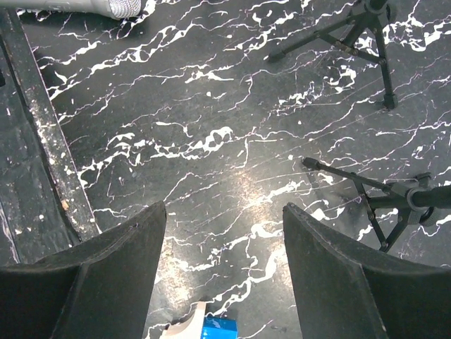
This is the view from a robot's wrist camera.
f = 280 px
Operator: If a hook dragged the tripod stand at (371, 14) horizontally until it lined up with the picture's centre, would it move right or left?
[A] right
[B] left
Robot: [B]
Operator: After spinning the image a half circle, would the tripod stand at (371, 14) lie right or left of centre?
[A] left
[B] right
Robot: [A]
